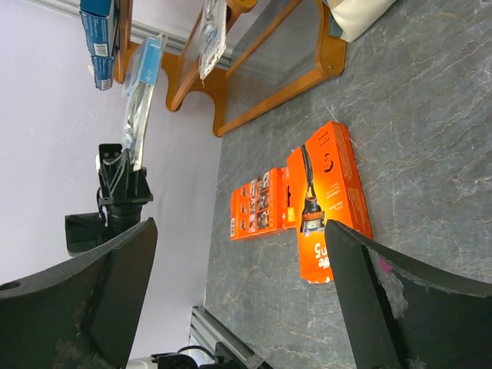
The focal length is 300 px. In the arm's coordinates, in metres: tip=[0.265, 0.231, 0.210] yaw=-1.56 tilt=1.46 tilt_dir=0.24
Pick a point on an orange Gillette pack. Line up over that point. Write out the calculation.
Orange Gillette pack: at (258, 203)
Going straight down, the gripper lands at: (475, 260)
Error right in the picture ≈ -0.282 m
Error up in the picture ≈ 0.149 m
Picture right, in the arm's axes = (cos(yaw), sin(yaw)) = (cos(-1.56), sin(-1.56)) = (0.011, -1.000)
Picture up, in the arm's axes = (-sin(yaw), cos(yaw)) = (1.000, 0.011)
Move = error right * picture right + error up * picture up = -0.282 * (0.011, -1.000) + 0.149 * (1.000, 0.011) = (0.146, 0.284) m
Goal = tip + move = (0.265, 0.231) + (0.146, 0.284) = (0.411, 0.515) m
Length of the move = sqrt(0.146^2 + 0.284^2) = 0.319 m
Lined up already (within 0.02 m)? 0.319 >= 0.02, so no
